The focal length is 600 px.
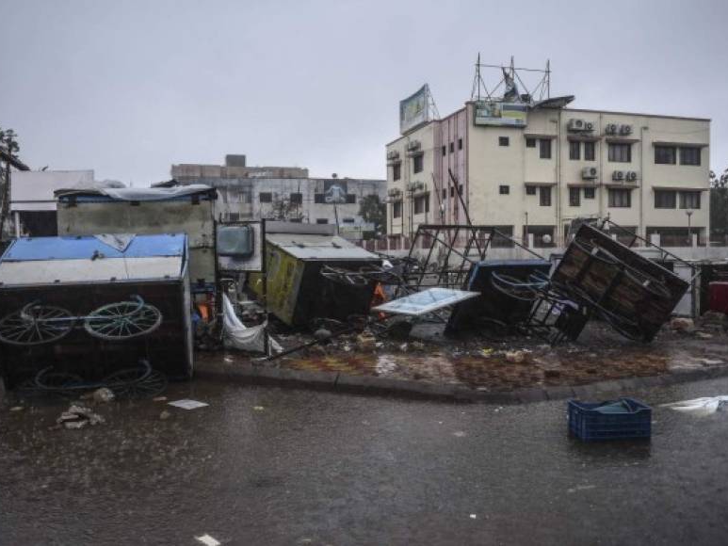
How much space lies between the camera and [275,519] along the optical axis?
3492mm

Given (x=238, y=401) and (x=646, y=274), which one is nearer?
(x=238, y=401)

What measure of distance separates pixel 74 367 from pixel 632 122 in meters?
41.2

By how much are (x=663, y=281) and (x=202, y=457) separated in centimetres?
724

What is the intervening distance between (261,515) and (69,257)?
4.74 metres

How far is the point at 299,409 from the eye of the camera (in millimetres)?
6093

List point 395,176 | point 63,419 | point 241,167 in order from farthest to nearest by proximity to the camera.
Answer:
1. point 241,167
2. point 395,176
3. point 63,419

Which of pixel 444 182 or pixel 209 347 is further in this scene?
pixel 444 182

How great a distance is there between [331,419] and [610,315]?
5.58 m

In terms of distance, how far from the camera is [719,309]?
1224 centimetres

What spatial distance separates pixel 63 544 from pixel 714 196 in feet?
186

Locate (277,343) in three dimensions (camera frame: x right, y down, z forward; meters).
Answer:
(-1.33, 1.08, 9.23)

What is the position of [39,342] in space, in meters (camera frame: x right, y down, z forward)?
(-3.38, 0.72, 6.24)

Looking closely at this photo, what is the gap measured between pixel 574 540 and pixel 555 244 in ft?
103

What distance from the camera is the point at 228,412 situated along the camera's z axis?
19.5 feet

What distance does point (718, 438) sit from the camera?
4.95m

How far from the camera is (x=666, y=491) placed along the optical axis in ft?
12.6

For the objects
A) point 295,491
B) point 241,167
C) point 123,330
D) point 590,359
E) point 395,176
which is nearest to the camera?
point 295,491

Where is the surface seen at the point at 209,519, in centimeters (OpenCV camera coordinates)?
(-90, 144, 350)

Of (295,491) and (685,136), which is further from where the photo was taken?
(685,136)

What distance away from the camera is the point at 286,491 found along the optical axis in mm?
3899

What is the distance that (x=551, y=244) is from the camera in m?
32.3

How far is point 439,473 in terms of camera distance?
4.24 m
